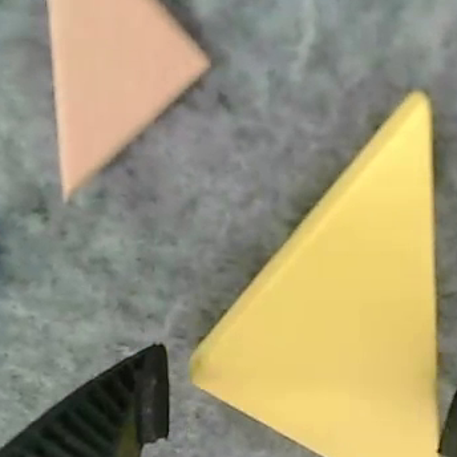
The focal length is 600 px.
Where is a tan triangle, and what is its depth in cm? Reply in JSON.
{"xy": [108, 60], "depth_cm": 10.1}
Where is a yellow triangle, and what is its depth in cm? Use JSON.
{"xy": [352, 331], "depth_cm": 12.3}
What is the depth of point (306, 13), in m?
0.10
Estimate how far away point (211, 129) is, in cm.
10.7
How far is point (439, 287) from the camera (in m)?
0.12
